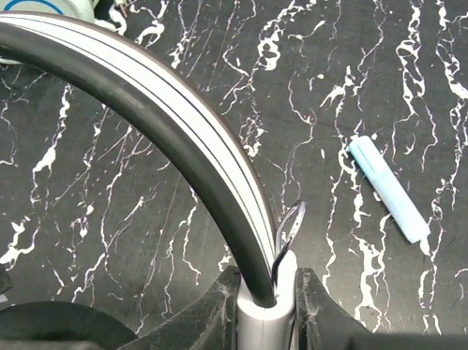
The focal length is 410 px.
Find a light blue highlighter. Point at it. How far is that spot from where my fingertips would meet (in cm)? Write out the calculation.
Where the fingertips would meet: at (268, 277), depth ≈ 14.9 cm
Light blue highlighter: at (363, 149), depth ≈ 40.0 cm
Ahead = object depth − fingertip depth = 40.0 − 14.9 = 25.1 cm
Right of the fingertips ≈ 7.9 cm
Down from the fingertips ≈ -9.6 cm
Distance = √(ahead² + right² + down²) = √(25.1² + 7.9² + (-9.6)²) = 28.0 cm
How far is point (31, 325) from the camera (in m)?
0.170
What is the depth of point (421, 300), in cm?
37.3
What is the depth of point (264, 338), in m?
0.120
